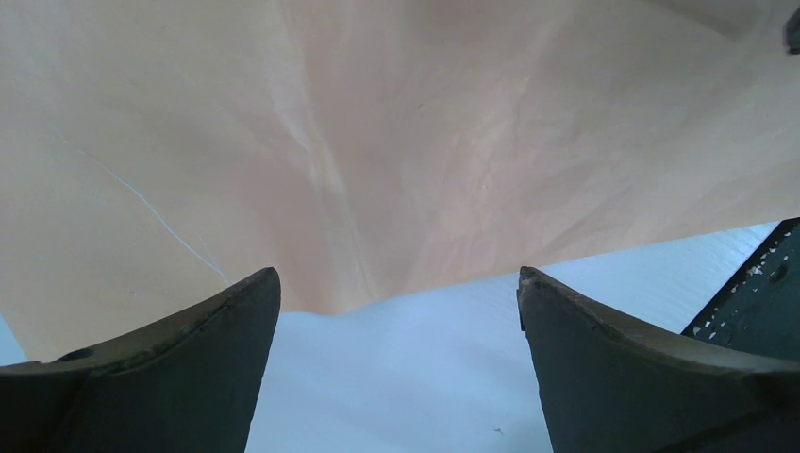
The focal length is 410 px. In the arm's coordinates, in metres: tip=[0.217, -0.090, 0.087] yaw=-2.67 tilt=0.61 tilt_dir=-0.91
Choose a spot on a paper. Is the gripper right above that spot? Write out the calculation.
Paper: pixel (390, 146)
Where the gripper would land: (417, 219)
Gap right in the picture ≈ -0.015 m
Gap up in the picture ≈ 0.039 m
Picture right, in the arm's axes = (cos(yaw), sin(yaw)) = (cos(-2.67), sin(-2.67)) = (-0.891, -0.454)
Picture up, in the arm's axes = (-sin(yaw), cos(yaw)) = (0.454, -0.891)
Move = gap right × picture right + gap up × picture up = -0.015 × (-0.891, -0.454) + 0.039 × (0.454, -0.891) = (0.031, -0.028) m
New position = tip + move = (0.217, -0.090) + (0.031, -0.028) = (0.248, -0.118) m
Length of the move = √(0.031² + (-0.028)²) = 0.042 m
Lined up (within 0.02 m)? 0.042 ≥ 0.02, so no
